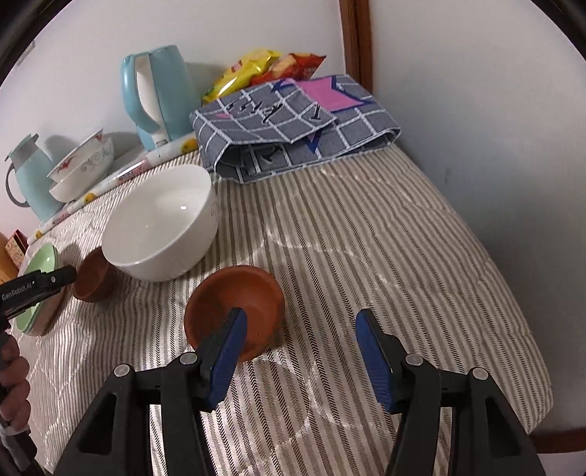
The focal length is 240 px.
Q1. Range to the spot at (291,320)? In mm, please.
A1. 165 mm.

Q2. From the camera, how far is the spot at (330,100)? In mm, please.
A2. Around 299 mm.

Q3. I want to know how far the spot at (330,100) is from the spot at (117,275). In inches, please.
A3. Around 14.1 in, point to point.

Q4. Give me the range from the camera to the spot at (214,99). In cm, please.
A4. The depth is 38.0 cm.

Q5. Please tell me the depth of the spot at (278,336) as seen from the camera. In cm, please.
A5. 15.9 cm.

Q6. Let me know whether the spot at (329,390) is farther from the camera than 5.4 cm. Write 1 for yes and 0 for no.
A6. 1

